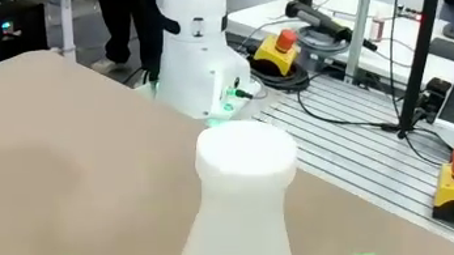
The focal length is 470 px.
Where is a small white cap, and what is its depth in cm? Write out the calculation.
Pixel: (238, 152)
Edges: (196, 157), (296, 152)
Size in pixels = √((296 − 196)² + (157 − 152)²) = 100 px
Actual size ≈ 4.9 cm
Distance = focal length × actual size / size in pixels = 470 × 4.9 / 100 = 23.0 cm
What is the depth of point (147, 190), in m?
0.47
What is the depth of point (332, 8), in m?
1.41
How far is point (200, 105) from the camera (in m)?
0.83
